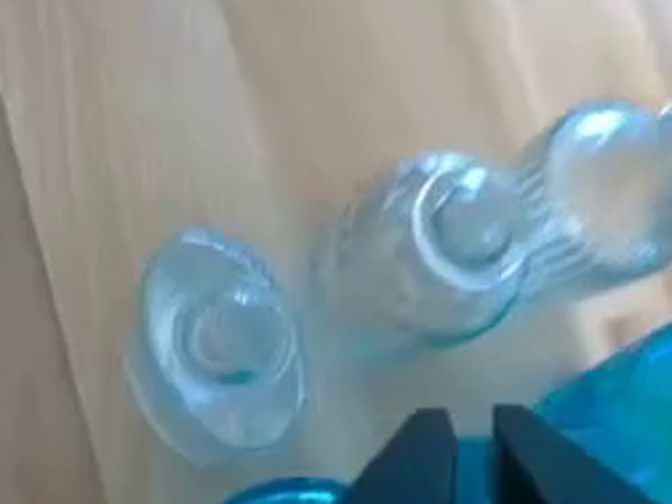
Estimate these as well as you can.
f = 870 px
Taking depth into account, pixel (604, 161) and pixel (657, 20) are 25 cm apart.
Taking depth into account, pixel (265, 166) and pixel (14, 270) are 11 cm apart.
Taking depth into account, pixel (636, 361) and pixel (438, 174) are 9 cm apart.
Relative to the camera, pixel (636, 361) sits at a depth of 27 cm.
